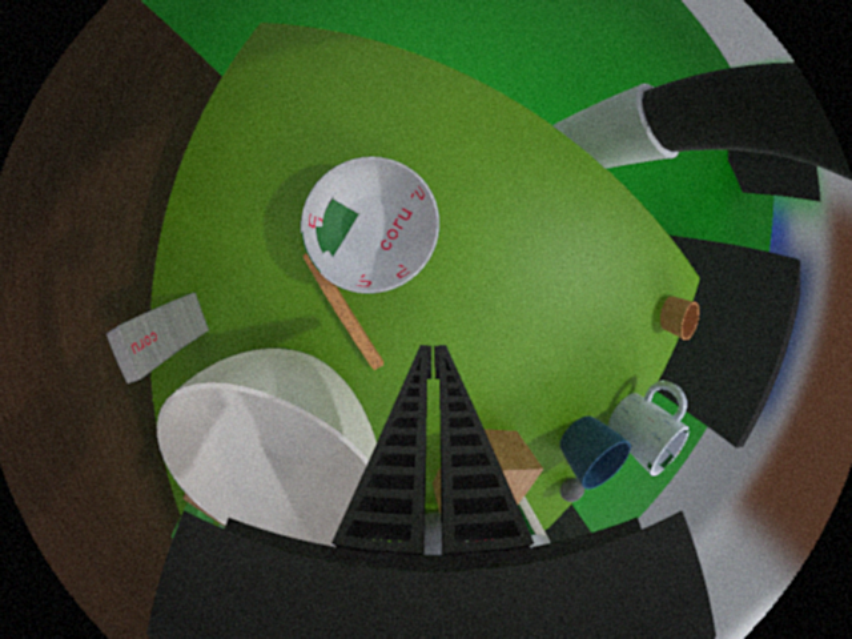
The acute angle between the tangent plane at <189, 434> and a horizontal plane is 82 degrees.
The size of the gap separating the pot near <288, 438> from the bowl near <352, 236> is 5 centimetres.
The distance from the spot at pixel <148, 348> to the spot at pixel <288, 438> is 15 centimetres.
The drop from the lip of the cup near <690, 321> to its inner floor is 3 centimetres.
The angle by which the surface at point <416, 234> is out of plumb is 49 degrees.
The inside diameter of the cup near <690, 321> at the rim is 4 centimetres.
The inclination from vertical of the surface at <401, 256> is 52 degrees.
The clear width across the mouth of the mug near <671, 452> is 6 centimetres.
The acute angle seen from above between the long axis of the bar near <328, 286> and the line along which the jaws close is 63 degrees.
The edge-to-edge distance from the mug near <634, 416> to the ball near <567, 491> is 8 centimetres.
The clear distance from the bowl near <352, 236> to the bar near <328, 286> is 1 centimetre.
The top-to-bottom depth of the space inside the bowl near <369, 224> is 3 centimetres.
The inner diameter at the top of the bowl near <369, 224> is 8 centimetres.
